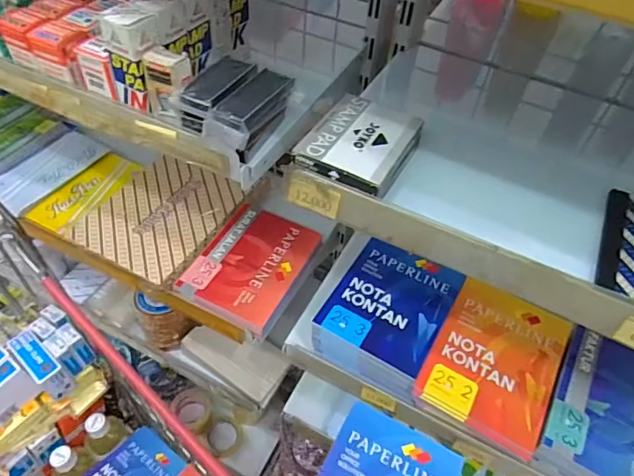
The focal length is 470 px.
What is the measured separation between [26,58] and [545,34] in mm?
760

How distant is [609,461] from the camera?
1.852ft

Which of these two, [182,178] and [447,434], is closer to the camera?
[447,434]

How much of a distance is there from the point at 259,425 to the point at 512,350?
2.635ft

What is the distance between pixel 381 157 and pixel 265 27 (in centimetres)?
45.0

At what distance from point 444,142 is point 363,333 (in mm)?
361

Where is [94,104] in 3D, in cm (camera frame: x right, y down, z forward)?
(-23.6, -14.2, 49.6)

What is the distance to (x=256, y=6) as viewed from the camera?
2.446ft

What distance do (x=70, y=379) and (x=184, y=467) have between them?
8.75 inches

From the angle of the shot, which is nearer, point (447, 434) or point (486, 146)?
point (447, 434)

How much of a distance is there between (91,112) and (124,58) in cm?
9.5

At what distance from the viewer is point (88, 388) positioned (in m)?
0.727

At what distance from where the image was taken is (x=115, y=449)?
748mm

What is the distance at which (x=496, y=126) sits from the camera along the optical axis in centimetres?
73.0

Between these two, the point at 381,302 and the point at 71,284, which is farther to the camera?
the point at 71,284

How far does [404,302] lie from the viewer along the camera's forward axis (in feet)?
2.249

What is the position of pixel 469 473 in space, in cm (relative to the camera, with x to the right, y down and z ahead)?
(28.2, 43.3, 86.3)

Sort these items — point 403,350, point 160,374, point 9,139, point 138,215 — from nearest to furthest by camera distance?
point 403,350
point 138,215
point 9,139
point 160,374

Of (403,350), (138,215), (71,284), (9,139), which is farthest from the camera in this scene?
(71,284)

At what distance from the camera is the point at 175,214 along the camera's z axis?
2.709 feet

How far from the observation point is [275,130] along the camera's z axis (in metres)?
0.501

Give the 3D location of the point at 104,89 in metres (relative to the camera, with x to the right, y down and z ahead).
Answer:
(-0.220, -0.153, 0.484)

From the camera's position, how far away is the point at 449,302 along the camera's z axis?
68.5 cm
